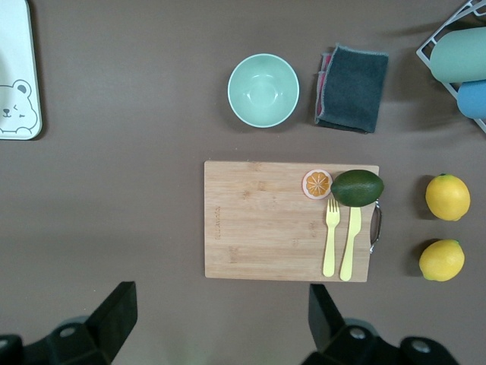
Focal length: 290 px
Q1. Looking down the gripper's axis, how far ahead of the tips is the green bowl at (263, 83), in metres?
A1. About 0.390 m.

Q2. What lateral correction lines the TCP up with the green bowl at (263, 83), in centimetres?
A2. 4.9 cm right.

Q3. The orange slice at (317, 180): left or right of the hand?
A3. Right.

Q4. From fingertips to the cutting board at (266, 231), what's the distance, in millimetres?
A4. About 419 mm.

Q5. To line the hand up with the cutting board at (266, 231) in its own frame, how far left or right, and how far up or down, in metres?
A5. 0.056 m right and 0.082 m down.

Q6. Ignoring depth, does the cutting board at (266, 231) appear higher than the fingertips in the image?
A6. Yes.

